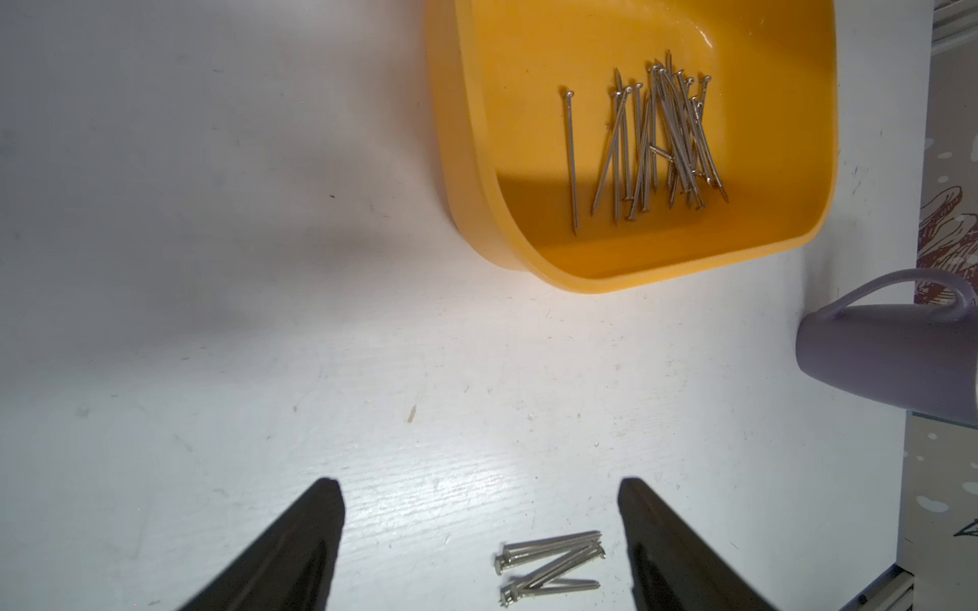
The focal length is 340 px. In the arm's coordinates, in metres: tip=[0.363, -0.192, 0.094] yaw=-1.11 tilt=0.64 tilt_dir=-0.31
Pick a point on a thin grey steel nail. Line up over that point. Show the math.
Thin grey steel nail: at (568, 94)
Going straight down, the gripper lands at: (408, 405)
Offset right in the image ~ 0.090 m
Offset up in the image ~ 0.155 m
Image right, in the arm's axes = (cos(yaw), sin(yaw)) = (cos(-1.11), sin(-1.11)) = (0.445, -0.896)
Image up, in the arm's axes = (-sin(yaw), cos(yaw)) = (0.896, 0.445)
Move = offset right * image right + offset up * image up = 0.090 * (0.445, -0.896) + 0.155 * (0.896, 0.445) = (0.179, -0.012) m
Target = tip + move = (0.363, -0.192) + (0.179, -0.012) = (0.542, -0.204) m
Length of the move = sqrt(0.179**2 + (-0.012)**2) = 0.179 m
Lined up before moving (within 0.02 m)? 0.179 >= 0.02, so no
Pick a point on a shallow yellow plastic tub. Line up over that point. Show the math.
Shallow yellow plastic tub: at (507, 49)
Going straight down, the gripper lands at: (408, 405)
Offset right in the image ~ 0.053 m
Offset up in the image ~ 0.170 m
Image right, in the arm's axes = (cos(yaw), sin(yaw)) = (cos(-1.11), sin(-1.11)) = (0.445, -0.896)
Image up, in the arm's axes = (-sin(yaw), cos(yaw)) = (0.896, 0.445)
Move = offset right * image right + offset up * image up = 0.053 * (0.445, -0.896) + 0.170 * (0.896, 0.445) = (0.176, 0.028) m
Target = tip + move = (0.363, -0.192) + (0.176, 0.028) = (0.539, -0.164) m
Length of the move = sqrt(0.176**2 + 0.028**2) = 0.178 m
Lined up before moving (within 0.02 m)? 0.178 >= 0.02, so no
